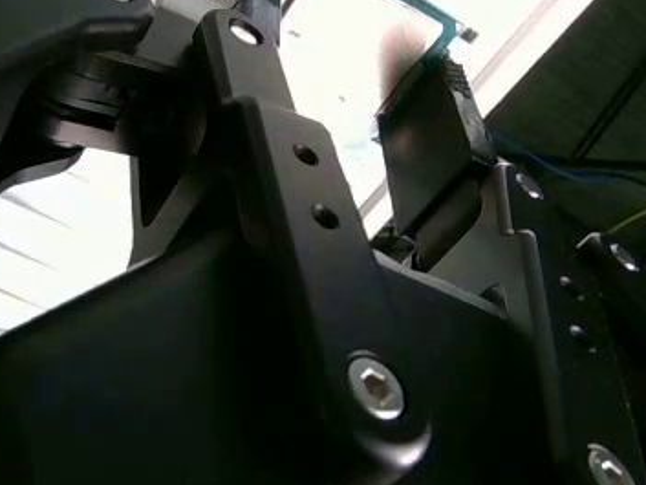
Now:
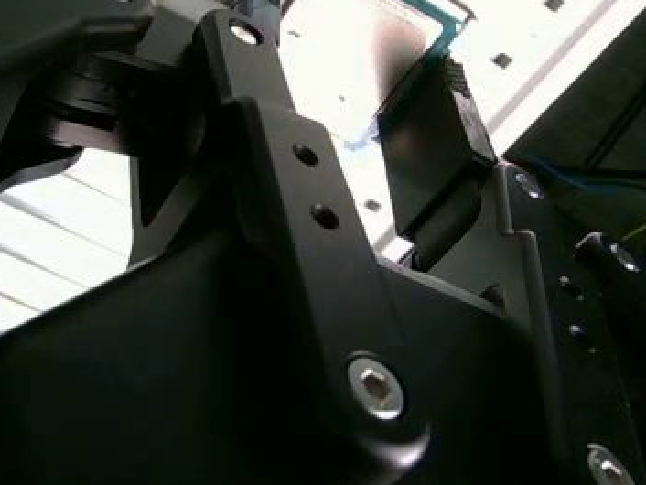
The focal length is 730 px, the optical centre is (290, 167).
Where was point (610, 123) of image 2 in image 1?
[598, 114]
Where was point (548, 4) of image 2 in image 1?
out of view
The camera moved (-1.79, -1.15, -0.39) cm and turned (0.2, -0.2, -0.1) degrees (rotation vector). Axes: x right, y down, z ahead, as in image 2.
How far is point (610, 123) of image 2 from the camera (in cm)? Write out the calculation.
In image 1: (598, 114)
Lens distortion: small
With the camera's turn undone = (598, 114) rotated by (-0.2, 0.2, 0.1) degrees = (601, 117)
Parallax in x = 601 - 610 = -9 px, too small to triangulate
Depth by eye ≈ 138.2 cm
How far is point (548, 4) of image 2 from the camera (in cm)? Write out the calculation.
In image 1: out of view, so can't triangulate
Depth by eye ≈ 38.5 cm
